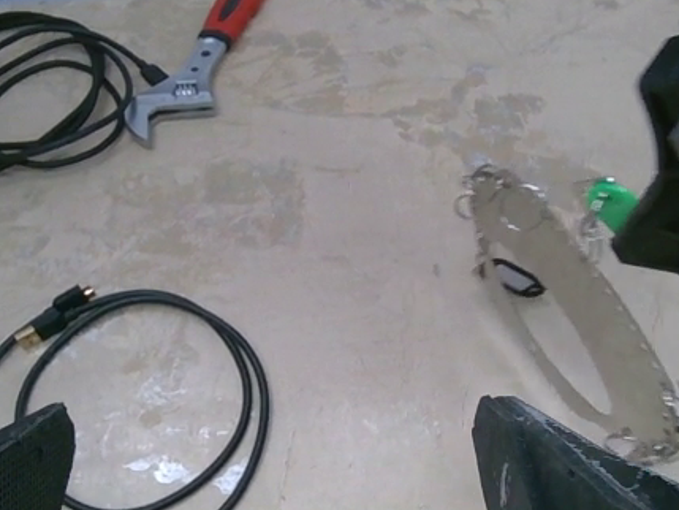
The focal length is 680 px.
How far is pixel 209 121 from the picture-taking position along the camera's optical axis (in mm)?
537

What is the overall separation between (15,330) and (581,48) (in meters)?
0.505

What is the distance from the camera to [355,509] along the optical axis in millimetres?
374

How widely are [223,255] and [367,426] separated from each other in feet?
0.507

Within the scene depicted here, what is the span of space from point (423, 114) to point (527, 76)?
0.336 feet

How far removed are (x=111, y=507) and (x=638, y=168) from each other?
44.0cm

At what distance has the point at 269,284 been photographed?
0.455m

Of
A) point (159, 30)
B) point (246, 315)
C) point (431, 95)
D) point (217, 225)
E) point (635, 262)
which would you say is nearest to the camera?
point (635, 262)

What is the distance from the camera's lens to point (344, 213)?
1.610 feet

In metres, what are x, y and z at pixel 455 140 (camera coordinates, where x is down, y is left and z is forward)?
(-0.088, -0.089, 0.536)

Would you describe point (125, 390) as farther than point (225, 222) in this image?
No

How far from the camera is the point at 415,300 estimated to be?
45.2 centimetres

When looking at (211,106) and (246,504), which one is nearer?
(246,504)

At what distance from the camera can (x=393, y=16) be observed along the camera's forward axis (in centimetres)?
61.7

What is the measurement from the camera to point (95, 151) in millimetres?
506

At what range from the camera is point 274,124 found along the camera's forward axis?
537 millimetres

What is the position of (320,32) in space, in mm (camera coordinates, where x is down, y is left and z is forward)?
(-192, 17, 602)

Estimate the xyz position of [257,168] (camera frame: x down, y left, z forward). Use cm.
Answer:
(-6.4, 6.2, 51.1)

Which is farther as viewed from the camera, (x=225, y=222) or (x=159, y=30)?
(x=159, y=30)

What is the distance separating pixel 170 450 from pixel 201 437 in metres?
0.019

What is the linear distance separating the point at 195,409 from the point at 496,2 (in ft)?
1.499

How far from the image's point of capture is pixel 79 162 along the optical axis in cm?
50.8

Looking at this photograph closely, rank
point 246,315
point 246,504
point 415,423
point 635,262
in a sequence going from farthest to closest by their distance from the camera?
point 246,315 > point 415,423 > point 246,504 > point 635,262
